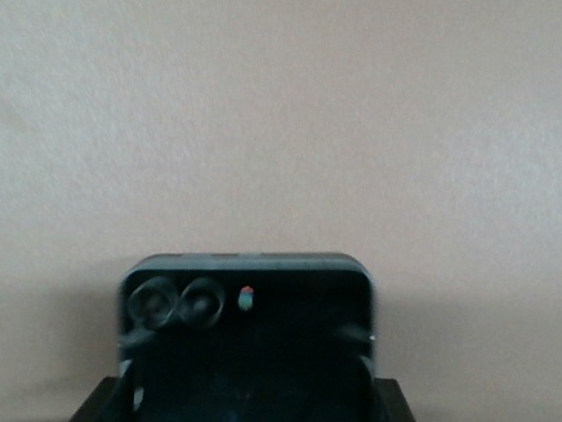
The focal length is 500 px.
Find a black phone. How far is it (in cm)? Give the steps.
Pixel: (248, 347)
Opposite edges: (134, 383), (371, 383)
Apparent span = 371 − 134 = 237 px
Physical span ≈ 6.3 cm
Depth = focal length × physical span ÷ apparent span = 500 × 6.3 ÷ 237 = 13.3 cm
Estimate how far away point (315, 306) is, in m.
0.131
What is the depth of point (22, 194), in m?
0.150
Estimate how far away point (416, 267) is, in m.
0.178
